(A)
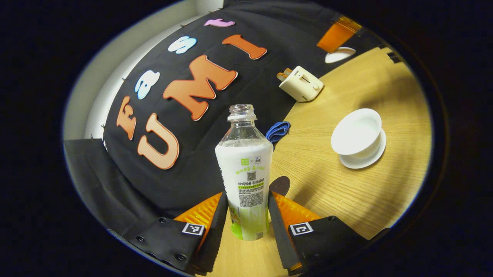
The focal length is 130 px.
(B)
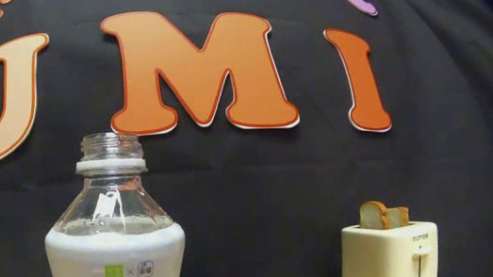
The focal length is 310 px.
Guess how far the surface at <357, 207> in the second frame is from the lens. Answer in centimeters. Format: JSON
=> {"estimate_cm": 59.4}
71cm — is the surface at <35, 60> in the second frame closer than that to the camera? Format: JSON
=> {"estimate": true}
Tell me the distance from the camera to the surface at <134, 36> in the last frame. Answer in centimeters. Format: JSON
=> {"estimate_cm": 53.3}
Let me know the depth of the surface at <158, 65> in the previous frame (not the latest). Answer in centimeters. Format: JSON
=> {"estimate_cm": 53.4}
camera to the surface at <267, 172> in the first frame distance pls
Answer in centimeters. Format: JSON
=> {"estimate_cm": 11.3}
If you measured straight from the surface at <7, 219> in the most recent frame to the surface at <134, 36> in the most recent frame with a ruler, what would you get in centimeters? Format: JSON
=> {"estimate_cm": 45.0}
